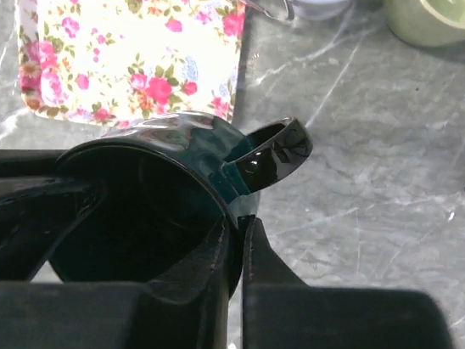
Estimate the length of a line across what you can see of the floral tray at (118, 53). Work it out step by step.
True span ~ 21.1 cm
Edges: (19, 53), (239, 53)
Span in pixels = 239 - 19 = 220 px
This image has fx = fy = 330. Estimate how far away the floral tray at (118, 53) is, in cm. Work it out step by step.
Distance from the camera = focal length * true span / span in pixels = 330 * 21.1 / 220 = 31.7 cm
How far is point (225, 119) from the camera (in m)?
0.310
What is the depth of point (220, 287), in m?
0.098
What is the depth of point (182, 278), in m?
0.080
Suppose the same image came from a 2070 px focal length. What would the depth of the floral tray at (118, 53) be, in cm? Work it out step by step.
Distance from the camera = focal length * true span / span in pixels = 2070 * 21.1 / 220 = 198.5 cm
